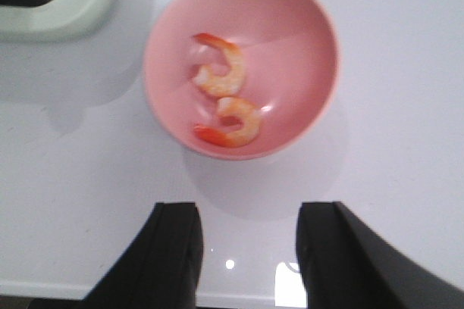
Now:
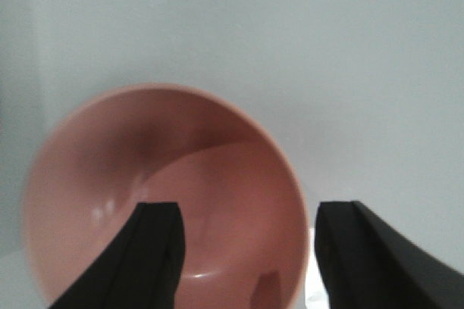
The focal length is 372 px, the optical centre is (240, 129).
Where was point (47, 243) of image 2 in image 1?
[152, 64]
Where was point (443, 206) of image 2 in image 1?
[422, 101]
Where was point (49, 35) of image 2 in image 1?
out of view
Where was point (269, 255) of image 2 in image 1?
[300, 105]
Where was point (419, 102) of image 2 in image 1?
[410, 28]
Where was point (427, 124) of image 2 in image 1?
[415, 44]
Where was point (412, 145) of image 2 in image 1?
[403, 56]
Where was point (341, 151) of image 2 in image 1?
[353, 55]
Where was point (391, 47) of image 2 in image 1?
out of view
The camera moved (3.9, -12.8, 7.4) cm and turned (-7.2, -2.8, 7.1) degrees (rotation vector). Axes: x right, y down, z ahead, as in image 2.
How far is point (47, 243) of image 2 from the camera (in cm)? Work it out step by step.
Match in image 1: (152, 64)
Lens distortion: small
With the camera's turn undone = (152, 64) rotated by (7.2, 2.8, -7.1) degrees = (158, 26)
Shift in y = 26 - 243 = -217 px
Pixels from centre = 26 - 129 = -103 px
Depth = (focal length × move down - pixels from centre × move ahead) / shift = (372 × (-12.8) - (-103) × 7.4) / (-217) = (-4761.6 - (-762.2)) / (-217) = -3999.4 / (-217) = 18.4 cm
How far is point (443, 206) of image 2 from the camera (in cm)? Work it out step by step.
Match in image 1: (422, 101)
Lens distortion: small
With the camera's turn undone = (422, 101) rotated by (7.2, 2.8, -7.1) degrees = (441, 27)
Shift in y = 27 - 206 = -179 px
Pixels from centre = 27 - 129 = -102 px
Depth = (focal length × move down - pixels from centre × move ahead) / shift = (372 × (-12.8) - (-102) × 7.4) / (-179) = (-4761.6 - (-754.8)) / (-179) = -4006.8 / (-179) = 22.4 cm
